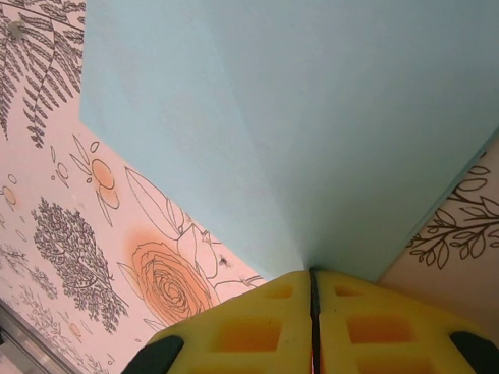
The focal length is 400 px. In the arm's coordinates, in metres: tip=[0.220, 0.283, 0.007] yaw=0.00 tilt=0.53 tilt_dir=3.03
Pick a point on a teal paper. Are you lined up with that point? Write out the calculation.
Teal paper: pixel (303, 60)
Where the gripper would land: (316, 287)
Gap right in the image ≈ -0.001 m
Gap up in the image ≈ 0.053 m
Image right, in the arm's axes = (cos(yaw), sin(yaw)) = (cos(0.00), sin(0.00)) = (1.000, 0.000)
Image up, in the arm's axes = (-sin(yaw), cos(yaw)) = (0.000, 1.000)
Move = gap right × image right + gap up × image up = -0.001 × (1.000, 0.000) + 0.053 × (0.000, 1.000) = (-0.001, 0.053) m
Target = tip + move = (0.220, 0.283) + (-0.001, 0.053) = (0.219, 0.336) m
Distance to move = √((-0.001)² + 0.053²) = 0.053 m
Lined up (within 0.02 m)? 0.053 ≥ 0.02, so no
